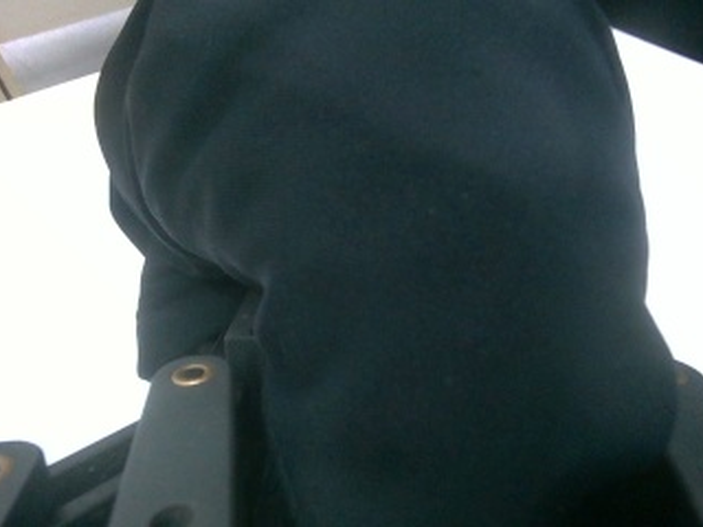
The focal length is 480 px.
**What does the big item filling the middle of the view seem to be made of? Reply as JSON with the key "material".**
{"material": "fabric"}

**Order the point at <400, 23> and the point at <29, 135> by distance to the camera: which is closest?**
The point at <400, 23> is nearer the lens.

**From where this photo was taken, how far away is the point at <277, 117>?**
The depth is 0.064 m.

**Find the depth of the black cloth at <416, 253>.**
It's 0.059 m away.

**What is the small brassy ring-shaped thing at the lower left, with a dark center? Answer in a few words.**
A metal ring around a hole in the gripper's finger

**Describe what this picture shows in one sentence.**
A large piece of dark, softly folded fabric fills most of the view in front of a bright white surface, with dark gripper parts along the bottom edge.

**Is the point at <5, 196> nearer than 0.1 m to the camera or not? Yes or no?**
no

